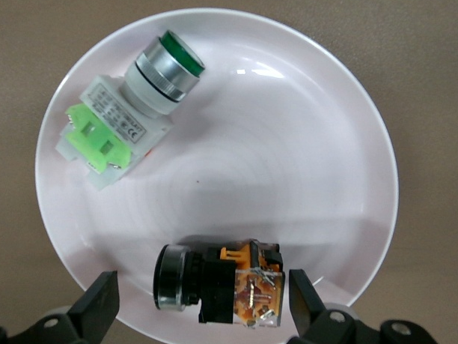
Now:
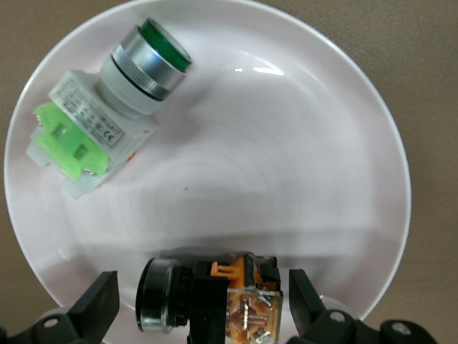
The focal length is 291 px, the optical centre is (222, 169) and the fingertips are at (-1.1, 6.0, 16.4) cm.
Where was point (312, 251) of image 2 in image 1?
[311, 238]
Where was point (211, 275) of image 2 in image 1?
[221, 259]
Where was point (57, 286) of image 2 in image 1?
[80, 271]
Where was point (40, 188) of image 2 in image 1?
[65, 180]
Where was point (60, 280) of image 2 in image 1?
[82, 265]
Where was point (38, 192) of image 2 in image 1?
[64, 184]
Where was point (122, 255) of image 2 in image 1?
[138, 242]
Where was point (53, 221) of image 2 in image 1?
[77, 211]
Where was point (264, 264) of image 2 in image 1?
[268, 249]
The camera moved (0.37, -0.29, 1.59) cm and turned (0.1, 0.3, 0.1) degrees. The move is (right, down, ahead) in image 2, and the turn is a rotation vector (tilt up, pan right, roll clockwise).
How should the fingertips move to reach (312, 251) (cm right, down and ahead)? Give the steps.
In image 1: (311, 238)
Lens distortion: small
Corrected for the turn = (311, 238) rotated by (-0.1, -0.3, -0.1) degrees = (309, 238)
Shift in y = 238 − 251 = -13 px
Pixels from centre = 238 − 169 = 69 px
Depth = (focal length × move down − pixels from centre × move ahead) / shift = (291 × (-0.29) − 69 × 1.59) / (-13) = (-84.39 − 109.71) / (-13) = -194.1 / (-13) = 14.9 cm
Right of the camera = (x − centre x) × depth / focal length = (312 − 222) × 14.9 / 291 = 4.6 cm
Down from the camera = (y − centre y) × depth / focal length = (251 − 169) × 14.9 / 291 = 4.2 cm
Offset = (right, down, depth) − fingertips = (4.6, 4.2, 14.9) − (-1.1, 6.0, 16.4) = (5.7, -1.8, -1.5) cm
Between the fingers? no
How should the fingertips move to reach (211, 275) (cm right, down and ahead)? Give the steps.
In image 1: (221, 259)
Lens distortion: small, but the shift is too small to rely on once the turn is undone
Estimated depth ≈ 14.0 cm
Right of the camera = (x − centre x) × depth / focal length = (211 − 222) × 14.0 / 291 = -0.5 cm
Down from the camera = (y − centre y) × depth / focal length = (275 − 169) × 14.0 / 291 = 5.1 cm
Offset = (right, down, depth) − fingertips = (-0.5, 5.1, 14.0) − (-1.1, 6.0, 16.4) = (0.6, -0.9, -2.4) cm
Between the fingers? maybe
